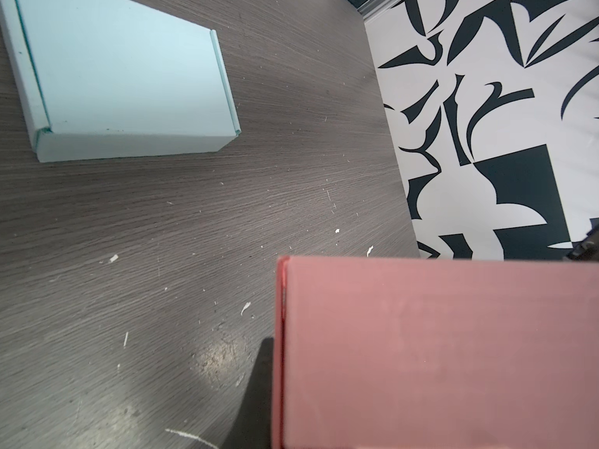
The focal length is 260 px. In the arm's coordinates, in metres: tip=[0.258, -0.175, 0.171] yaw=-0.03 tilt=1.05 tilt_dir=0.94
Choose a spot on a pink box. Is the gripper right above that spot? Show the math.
Pink box: at (541, 353)
Spot straight below the gripper: (281, 356)
Error right in the picture ≈ 0.013 m
Error up in the picture ≈ 0.006 m
Picture right, in the arm's axes = (cos(yaw), sin(yaw)) = (cos(-0.03), sin(-0.03)) = (1.000, -0.030)
Picture up, in the arm's axes = (-sin(yaw), cos(yaw)) = (0.030, 1.000)
Move = error right × picture right + error up × picture up = 0.013 × (1.000, -0.030) + 0.006 × (0.030, 1.000) = (0.013, 0.006) m
Target = tip + move = (0.258, -0.175) + (0.013, 0.006) = (0.271, -0.169) m
Distance to move = √(0.013² + 0.006²) = 0.014 m
Lined up (within 0.02 m)? 0.014 < 0.02, so yes
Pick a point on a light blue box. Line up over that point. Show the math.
Light blue box: at (122, 83)
Spot straight below the gripper: (281, 356)
Error right in the picture ≈ -0.049 m
Error up in the picture ≈ 0.156 m
Picture right, in the arm's axes = (cos(yaw), sin(yaw)) = (cos(-0.03), sin(-0.03)) = (1.000, -0.030)
Picture up, in the arm's axes = (-sin(yaw), cos(yaw)) = (0.030, 1.000)
Move = error right × picture right + error up × picture up = -0.049 × (1.000, -0.030) + 0.156 × (0.030, 1.000) = (-0.044, 0.157) m
Target = tip + move = (0.258, -0.175) + (-0.044, 0.157) = (0.214, -0.018) m
Distance to move = √((-0.044)² + 0.157²) = 0.163 m
Already lined up (within 0.02 m)? 0.163 ≥ 0.02, so no
